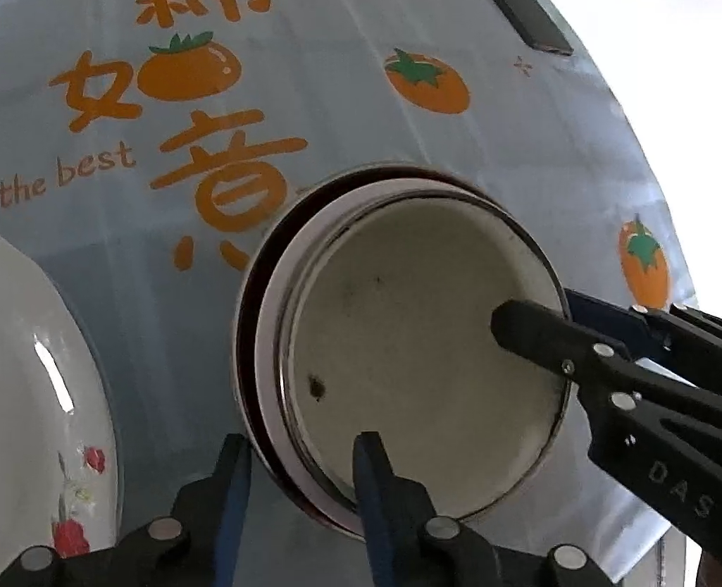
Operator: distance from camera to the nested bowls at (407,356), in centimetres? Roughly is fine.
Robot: 17
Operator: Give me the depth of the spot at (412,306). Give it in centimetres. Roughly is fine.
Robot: 17
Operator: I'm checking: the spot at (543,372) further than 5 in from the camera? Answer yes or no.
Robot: Yes.
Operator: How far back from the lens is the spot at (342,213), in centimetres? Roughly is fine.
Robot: 12
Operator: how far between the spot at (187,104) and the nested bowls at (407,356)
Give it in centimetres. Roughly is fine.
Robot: 16
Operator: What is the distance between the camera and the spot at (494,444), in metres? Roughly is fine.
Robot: 0.16
